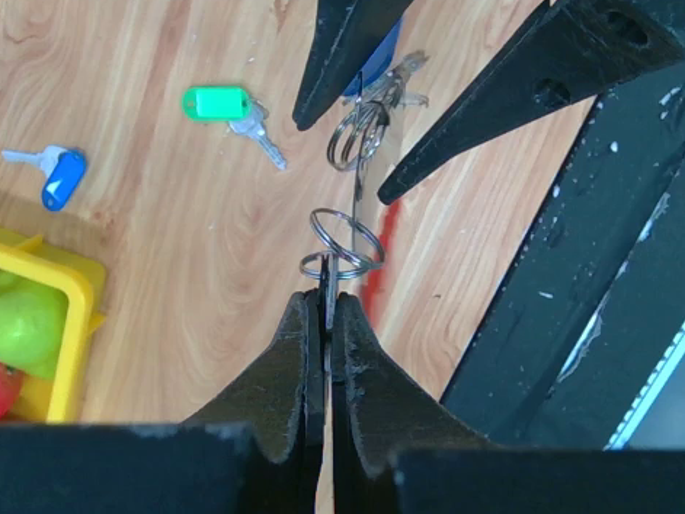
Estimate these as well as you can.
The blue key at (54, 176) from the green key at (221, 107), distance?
About 13.3 centimetres, straight-line.

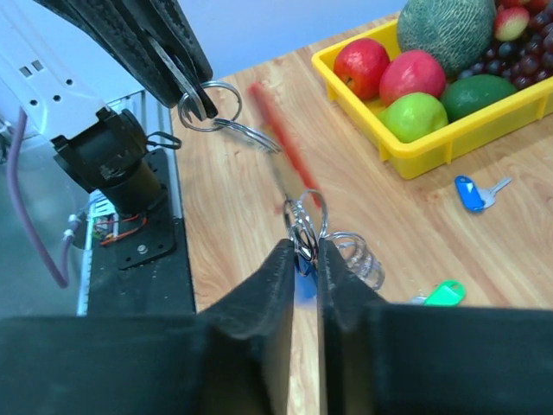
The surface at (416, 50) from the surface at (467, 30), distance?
About 6.4 centimetres, straight-line.

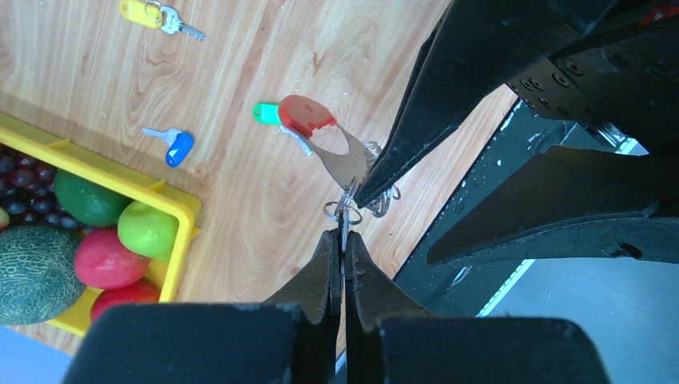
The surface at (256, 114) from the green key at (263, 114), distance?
About 0.9 centimetres, straight-line.

